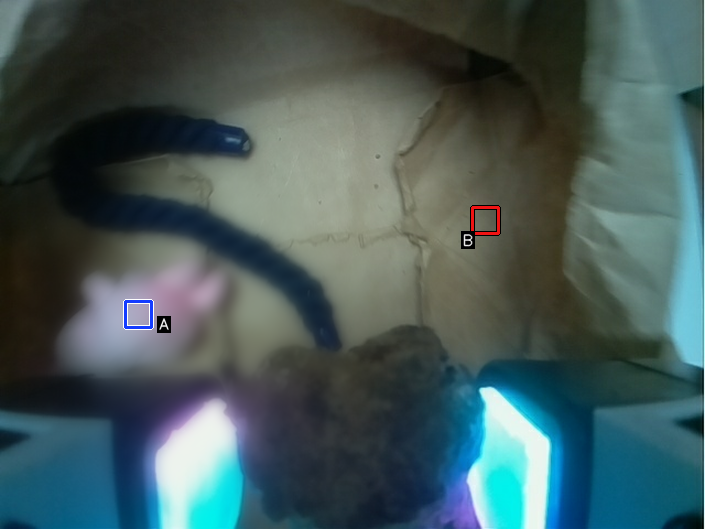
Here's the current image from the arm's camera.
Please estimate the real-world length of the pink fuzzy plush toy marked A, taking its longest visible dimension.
Around 69 mm, longest side.
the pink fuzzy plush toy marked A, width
It measures about 42 mm.
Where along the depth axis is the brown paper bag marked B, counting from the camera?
I'd estimate 184 mm.
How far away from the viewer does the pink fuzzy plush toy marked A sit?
Close to 149 mm.
